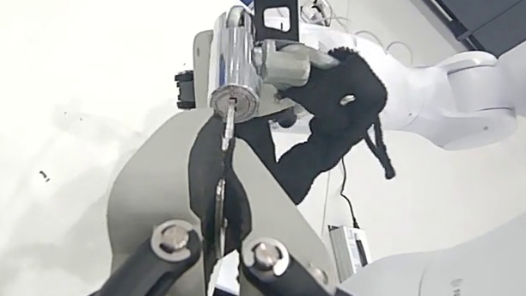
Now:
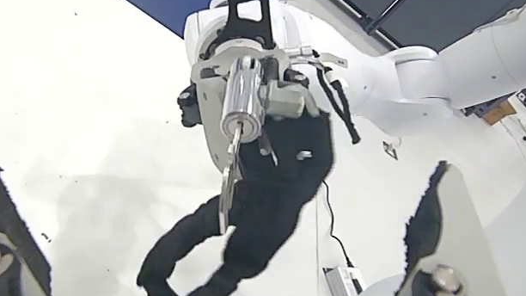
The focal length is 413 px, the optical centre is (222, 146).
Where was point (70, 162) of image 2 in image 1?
[76, 98]
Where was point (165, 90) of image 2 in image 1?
[185, 29]
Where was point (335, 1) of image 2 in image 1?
out of view
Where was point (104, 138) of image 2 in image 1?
[114, 76]
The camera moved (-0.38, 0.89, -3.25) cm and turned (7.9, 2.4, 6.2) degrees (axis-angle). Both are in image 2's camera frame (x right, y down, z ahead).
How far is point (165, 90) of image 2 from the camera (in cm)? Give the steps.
Match in image 1: (185, 29)
Lens distortion: small
Corrected for the turn = (185, 29) rotated by (-7.9, -2.4, -6.2) degrees = (160, 93)
Parallax in x = 160 − 165 = -5 px, too small to triangulate
Estimated depth ≈ 66.5 cm
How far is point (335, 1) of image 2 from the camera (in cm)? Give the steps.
Match in image 1: out of view, so can't triangulate
Estimated depth ≈ 398.0 cm
